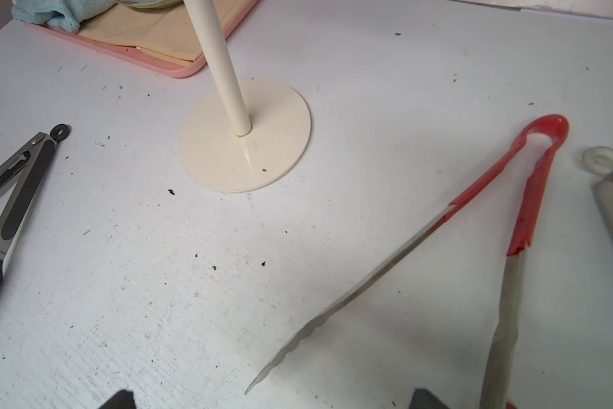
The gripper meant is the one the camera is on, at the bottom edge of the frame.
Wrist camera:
the pink tray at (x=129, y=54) vertical misalignment, end effector frame: Up 13.3 cm.
L/R of the pink tray w.r.t. gripper: Left.
remaining stroke from the gripper tips to the pink tray: 36.9 cm.
